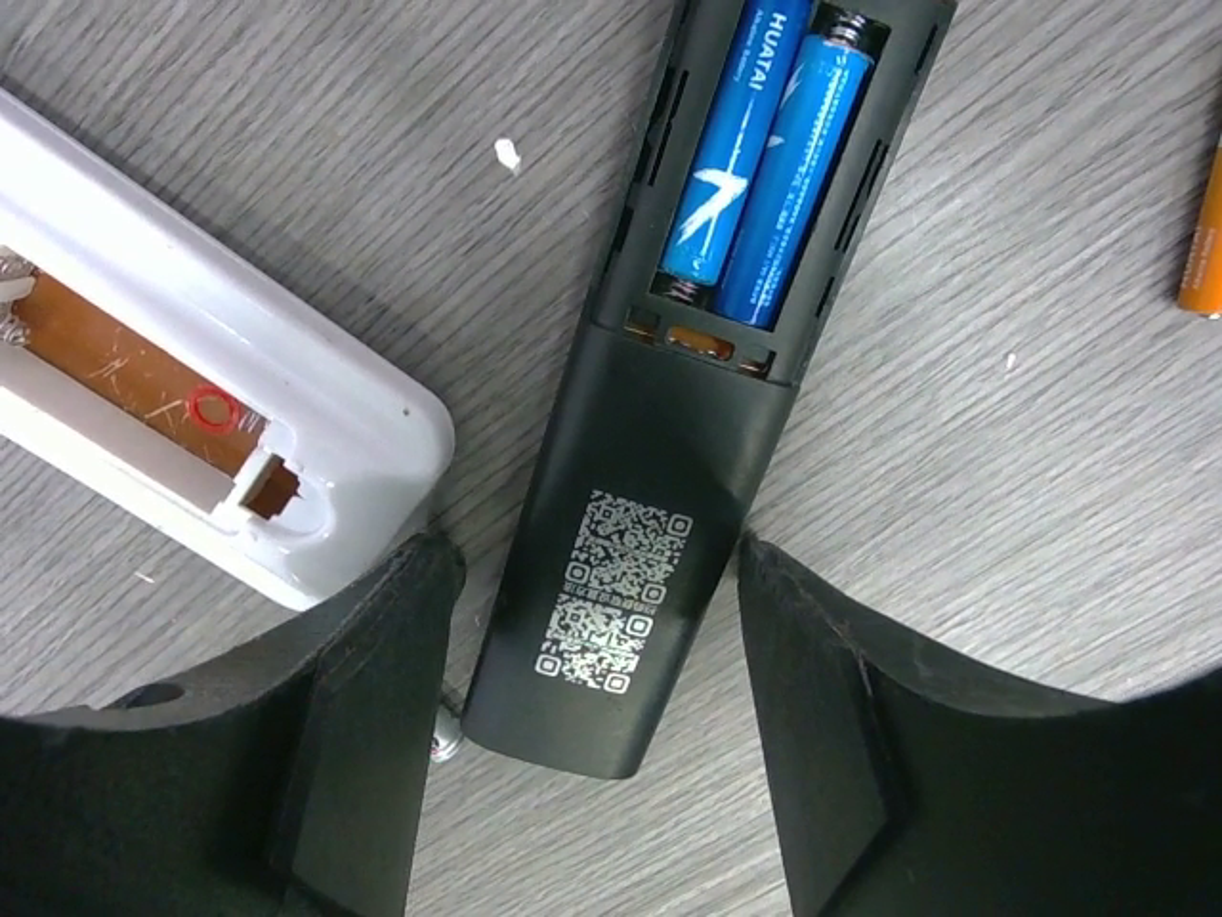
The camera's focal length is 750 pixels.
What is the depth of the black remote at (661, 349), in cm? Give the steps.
Actual size ≈ 4.0 cm
Endpoints: (580, 316), (794, 404)
Size in the image = √((794 - 580)² + (404 - 316)²) = 231 px
Depth = focal length × actual size / size in the image = 750 × 4.0 / 231 = 13.0 cm
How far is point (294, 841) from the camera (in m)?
0.072
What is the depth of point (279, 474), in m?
0.128
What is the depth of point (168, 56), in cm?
11.9
